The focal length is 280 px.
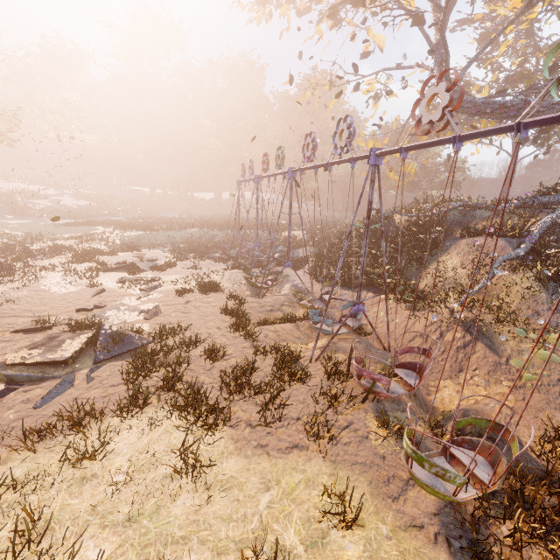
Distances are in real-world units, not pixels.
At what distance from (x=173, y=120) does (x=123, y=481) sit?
238ft

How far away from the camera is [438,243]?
46.4ft

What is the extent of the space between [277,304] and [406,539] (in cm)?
1000

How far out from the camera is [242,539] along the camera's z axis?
417cm

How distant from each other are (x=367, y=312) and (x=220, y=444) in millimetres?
9822

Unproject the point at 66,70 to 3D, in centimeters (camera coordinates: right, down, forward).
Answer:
(-4085, -4002, 5347)

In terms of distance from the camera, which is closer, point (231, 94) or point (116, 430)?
point (116, 430)

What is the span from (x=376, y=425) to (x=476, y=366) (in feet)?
16.5

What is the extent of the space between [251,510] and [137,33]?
84367 mm

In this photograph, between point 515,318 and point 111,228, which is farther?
point 111,228

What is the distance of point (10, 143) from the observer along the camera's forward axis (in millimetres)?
33344

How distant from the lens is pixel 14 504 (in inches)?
178

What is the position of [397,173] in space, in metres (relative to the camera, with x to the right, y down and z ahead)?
(19.57, -17.68, 46.56)

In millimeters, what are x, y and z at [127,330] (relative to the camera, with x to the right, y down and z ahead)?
(-5244, 1728, 9617)

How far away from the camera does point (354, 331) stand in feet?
38.7

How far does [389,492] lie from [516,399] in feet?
18.6

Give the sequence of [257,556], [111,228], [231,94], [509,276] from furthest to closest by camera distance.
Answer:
1. [231,94]
2. [111,228]
3. [509,276]
4. [257,556]

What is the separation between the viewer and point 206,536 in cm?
419

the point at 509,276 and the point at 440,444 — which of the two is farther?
the point at 509,276

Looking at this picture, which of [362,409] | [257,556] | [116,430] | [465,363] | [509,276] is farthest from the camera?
[509,276]

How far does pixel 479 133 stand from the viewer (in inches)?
193

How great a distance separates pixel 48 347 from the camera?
8.73 metres

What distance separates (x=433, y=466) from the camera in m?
4.32
